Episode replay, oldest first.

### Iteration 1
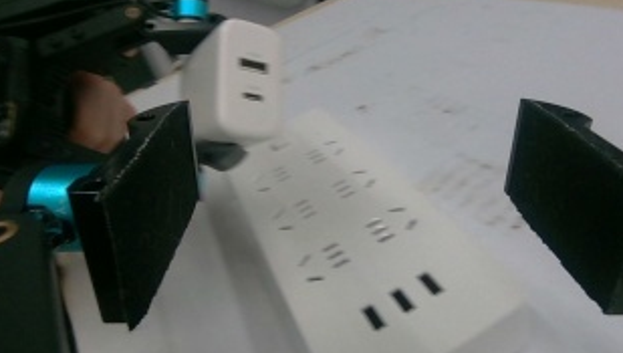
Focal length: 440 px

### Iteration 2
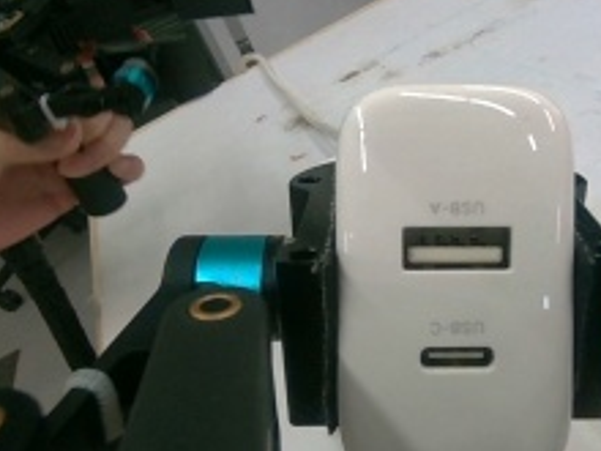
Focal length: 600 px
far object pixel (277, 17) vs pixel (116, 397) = pixel (277, 17)
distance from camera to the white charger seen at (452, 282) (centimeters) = 8.1
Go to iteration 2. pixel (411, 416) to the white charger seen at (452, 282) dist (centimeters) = 2.1
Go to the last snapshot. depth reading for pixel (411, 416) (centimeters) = 8.4
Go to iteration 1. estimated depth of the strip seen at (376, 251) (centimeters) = 20.9
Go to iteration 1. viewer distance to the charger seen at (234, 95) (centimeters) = 16.6
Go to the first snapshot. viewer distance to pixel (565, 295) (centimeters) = 19.6
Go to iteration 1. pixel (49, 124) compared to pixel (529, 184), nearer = pixel (529, 184)
